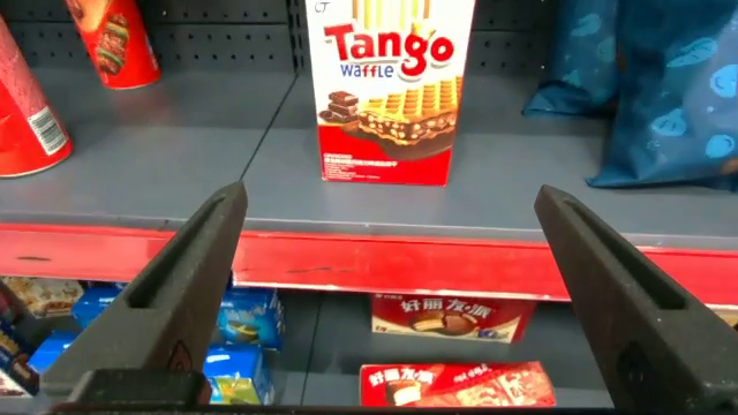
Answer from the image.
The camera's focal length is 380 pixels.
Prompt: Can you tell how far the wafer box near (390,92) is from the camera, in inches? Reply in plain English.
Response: In camera coordinates, the wafer box near (390,92) has a depth of 10.9in.

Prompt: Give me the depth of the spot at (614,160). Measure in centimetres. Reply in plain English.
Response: The depth of the spot at (614,160) is 31.5cm.

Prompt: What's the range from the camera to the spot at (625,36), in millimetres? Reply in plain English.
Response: In this image, the depth of the spot at (625,36) is roughly 328mm.

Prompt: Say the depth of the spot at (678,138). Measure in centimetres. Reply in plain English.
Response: The spot at (678,138) is at a depth of 27.3cm.

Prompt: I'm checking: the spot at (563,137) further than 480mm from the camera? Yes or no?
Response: no

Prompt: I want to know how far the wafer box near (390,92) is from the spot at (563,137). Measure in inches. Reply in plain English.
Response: The wafer box near (390,92) and the spot at (563,137) are 8.1in apart.

